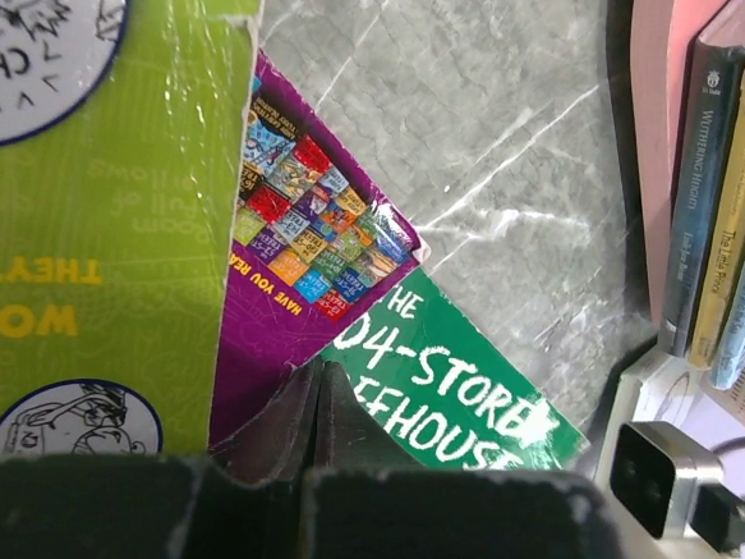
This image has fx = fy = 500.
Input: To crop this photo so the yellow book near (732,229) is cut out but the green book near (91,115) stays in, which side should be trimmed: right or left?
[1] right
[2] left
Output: 1
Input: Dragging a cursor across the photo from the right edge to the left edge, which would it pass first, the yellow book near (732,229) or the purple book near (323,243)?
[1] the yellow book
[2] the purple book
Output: 1
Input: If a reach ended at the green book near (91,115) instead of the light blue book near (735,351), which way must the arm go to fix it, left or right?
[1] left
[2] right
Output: 2
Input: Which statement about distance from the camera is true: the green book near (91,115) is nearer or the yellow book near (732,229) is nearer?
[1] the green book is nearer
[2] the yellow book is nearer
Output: 1
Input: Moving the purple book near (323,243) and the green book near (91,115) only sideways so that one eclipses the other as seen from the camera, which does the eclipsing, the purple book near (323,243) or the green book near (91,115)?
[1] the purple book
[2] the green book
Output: 2
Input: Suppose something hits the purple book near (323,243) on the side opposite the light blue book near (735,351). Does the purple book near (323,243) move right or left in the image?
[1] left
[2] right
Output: 2
